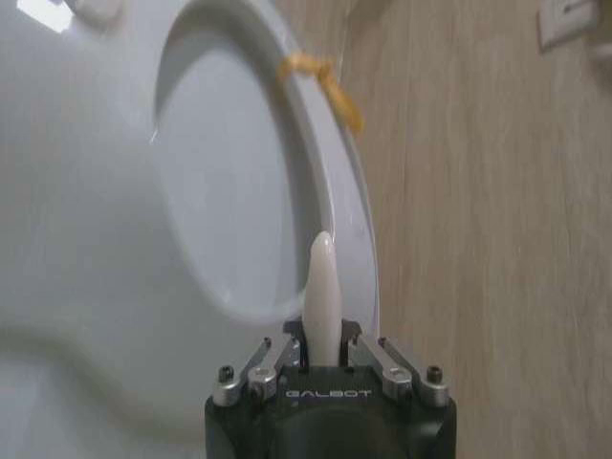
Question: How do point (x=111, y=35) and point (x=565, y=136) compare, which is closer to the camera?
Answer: point (x=111, y=35)

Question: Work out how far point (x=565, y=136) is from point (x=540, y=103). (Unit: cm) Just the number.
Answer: 7.0

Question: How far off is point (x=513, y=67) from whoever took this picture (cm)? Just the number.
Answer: 60.5

